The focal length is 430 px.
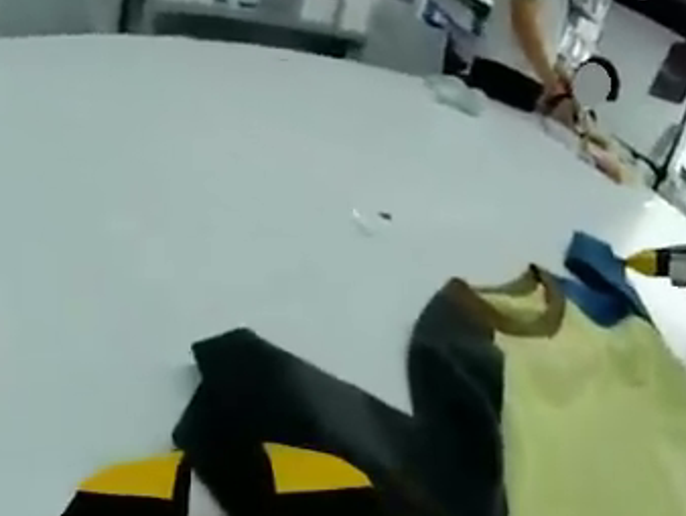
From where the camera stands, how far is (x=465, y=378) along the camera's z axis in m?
0.211

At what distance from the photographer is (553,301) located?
33.1cm

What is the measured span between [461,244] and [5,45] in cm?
68.8

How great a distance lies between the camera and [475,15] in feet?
10.674

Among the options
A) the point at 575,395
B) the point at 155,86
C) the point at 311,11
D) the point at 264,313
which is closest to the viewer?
the point at 264,313

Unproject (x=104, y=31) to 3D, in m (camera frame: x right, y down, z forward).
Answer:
(-1.184, -1.218, 1.790)

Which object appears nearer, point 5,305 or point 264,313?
point 5,305

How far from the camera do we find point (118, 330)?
0.175m

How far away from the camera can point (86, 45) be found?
52.7 centimetres

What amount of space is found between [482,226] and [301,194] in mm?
189

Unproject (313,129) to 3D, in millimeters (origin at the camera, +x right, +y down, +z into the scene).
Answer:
(-29, -143, 467)

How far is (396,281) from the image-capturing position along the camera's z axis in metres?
0.284

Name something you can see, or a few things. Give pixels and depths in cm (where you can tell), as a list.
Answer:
- shirt [609,478]
- dark sleeve [283,415]: 14.5 cm
- white table [43,232]: 20.0 cm

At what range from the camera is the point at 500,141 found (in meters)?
0.792

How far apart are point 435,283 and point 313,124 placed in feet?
0.859

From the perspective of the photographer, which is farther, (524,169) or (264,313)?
(524,169)

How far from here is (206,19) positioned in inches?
78.92

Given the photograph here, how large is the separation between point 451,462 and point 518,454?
5.0 centimetres
